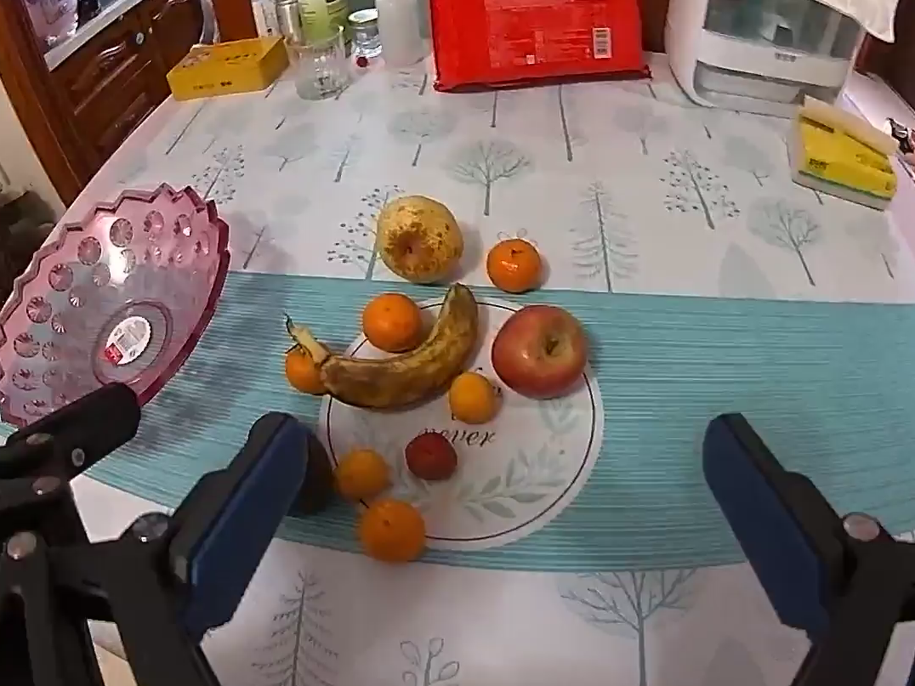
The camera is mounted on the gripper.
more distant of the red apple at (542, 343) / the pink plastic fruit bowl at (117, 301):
pink plastic fruit bowl
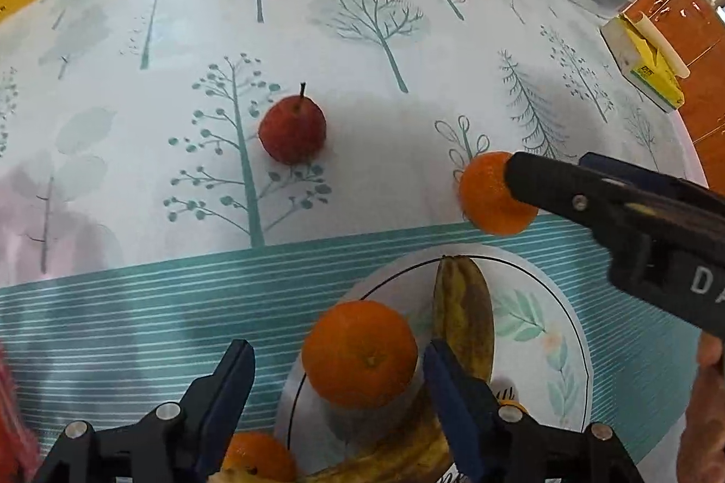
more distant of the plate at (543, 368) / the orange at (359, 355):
plate
